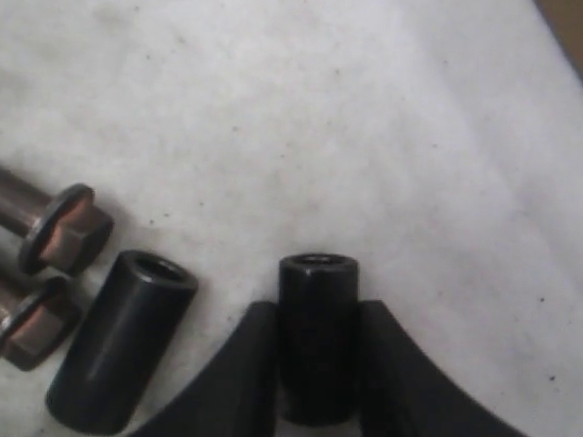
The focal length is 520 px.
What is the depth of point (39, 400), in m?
0.119
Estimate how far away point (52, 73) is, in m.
0.114
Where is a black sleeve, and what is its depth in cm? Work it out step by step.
Location: (318, 282)
Edges: (318, 254), (318, 425)
Span in pixels = 425 − 254 = 171 px
True span ≈ 3.5 cm
Depth = focal length × true span ÷ span in pixels = 520 × 3.5 ÷ 171 = 10.6 cm
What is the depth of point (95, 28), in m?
0.114
